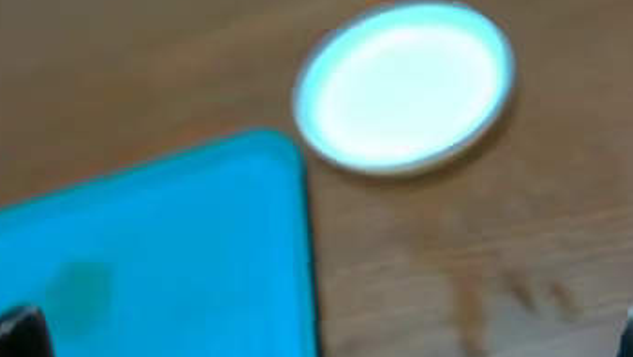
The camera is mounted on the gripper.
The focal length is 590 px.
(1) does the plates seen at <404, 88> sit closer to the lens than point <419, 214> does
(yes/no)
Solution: No
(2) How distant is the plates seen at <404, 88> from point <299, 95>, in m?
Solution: About 0.096 m
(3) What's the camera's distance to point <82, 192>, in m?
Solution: About 0.581 m
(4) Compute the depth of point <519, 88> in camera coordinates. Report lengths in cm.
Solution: About 48.7 cm
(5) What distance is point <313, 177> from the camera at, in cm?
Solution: About 50.7 cm
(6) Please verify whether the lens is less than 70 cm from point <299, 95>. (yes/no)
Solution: Yes
